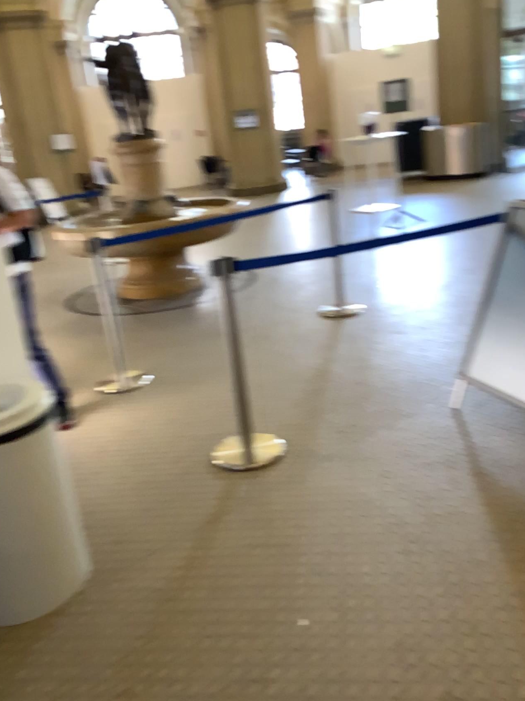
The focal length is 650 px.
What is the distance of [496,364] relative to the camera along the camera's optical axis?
3.07m

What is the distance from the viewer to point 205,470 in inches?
120

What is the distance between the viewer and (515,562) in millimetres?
2223

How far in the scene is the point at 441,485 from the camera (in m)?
2.71

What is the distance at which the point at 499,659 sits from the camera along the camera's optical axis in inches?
73.3

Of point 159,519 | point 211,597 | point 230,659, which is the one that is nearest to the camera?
point 230,659

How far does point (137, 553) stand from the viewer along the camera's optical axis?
8.20 feet

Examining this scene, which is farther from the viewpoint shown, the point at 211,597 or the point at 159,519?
the point at 159,519

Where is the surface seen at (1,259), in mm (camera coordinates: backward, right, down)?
(-2528, -1019, -355)

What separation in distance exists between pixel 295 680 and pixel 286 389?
208 cm

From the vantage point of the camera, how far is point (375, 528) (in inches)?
97.6

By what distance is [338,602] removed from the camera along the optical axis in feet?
7.00

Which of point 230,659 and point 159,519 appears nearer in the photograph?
point 230,659

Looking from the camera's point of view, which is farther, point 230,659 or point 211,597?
point 211,597

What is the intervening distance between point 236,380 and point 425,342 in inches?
73.6

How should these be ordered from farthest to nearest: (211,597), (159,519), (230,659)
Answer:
(159,519) → (211,597) → (230,659)

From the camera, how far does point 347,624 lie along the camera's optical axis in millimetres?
2041

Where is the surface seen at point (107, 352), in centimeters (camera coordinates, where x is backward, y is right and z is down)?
(-487, -116, 1)

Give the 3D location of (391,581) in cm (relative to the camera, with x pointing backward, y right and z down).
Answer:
(-220, 43, 77)

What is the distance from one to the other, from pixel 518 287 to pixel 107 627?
2263 mm

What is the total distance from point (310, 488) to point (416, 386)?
1173 millimetres

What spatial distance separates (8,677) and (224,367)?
2587mm

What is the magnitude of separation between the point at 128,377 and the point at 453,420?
83.3 inches
